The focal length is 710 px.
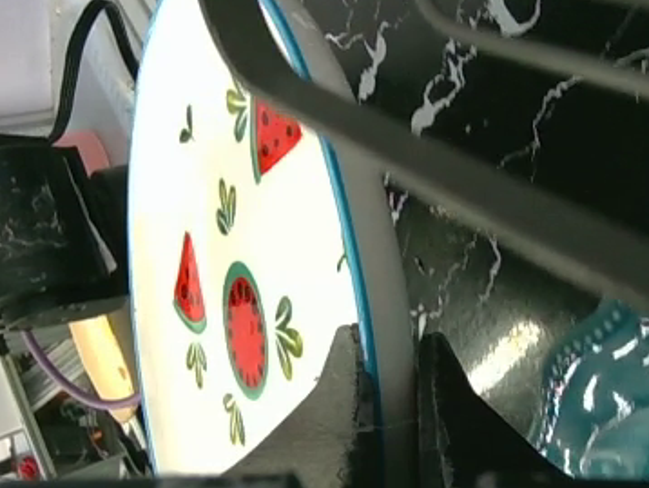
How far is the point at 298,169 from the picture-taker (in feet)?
0.550

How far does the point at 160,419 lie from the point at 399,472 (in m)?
0.202

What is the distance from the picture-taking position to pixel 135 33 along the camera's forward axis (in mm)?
474

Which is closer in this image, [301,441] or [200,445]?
[301,441]

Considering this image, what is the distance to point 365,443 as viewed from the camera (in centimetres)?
8.6

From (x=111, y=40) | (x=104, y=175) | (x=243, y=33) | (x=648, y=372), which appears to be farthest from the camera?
(x=111, y=40)

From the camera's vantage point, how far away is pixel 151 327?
291 mm

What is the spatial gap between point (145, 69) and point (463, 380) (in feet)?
0.589

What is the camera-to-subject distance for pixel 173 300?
278 mm

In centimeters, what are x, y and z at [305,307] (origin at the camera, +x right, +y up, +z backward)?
(-0.4, -1.5, -17.2)

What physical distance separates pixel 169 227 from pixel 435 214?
99mm

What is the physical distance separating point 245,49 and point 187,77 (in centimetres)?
13.0

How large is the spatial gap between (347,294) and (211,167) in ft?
0.306

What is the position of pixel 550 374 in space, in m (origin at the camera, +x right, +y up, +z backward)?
(0.065, -0.038, -0.199)

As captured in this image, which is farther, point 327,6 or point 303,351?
point 327,6

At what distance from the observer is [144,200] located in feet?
0.918

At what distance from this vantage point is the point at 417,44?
247mm

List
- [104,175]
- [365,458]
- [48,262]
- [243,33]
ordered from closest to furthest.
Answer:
[365,458] → [243,33] → [48,262] → [104,175]

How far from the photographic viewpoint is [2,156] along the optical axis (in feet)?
1.090

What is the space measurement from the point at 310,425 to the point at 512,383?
17.5cm

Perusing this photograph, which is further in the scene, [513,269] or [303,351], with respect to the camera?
[513,269]

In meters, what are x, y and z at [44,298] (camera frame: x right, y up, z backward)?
(-0.124, -0.024, -0.332)

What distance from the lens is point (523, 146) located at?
217 millimetres
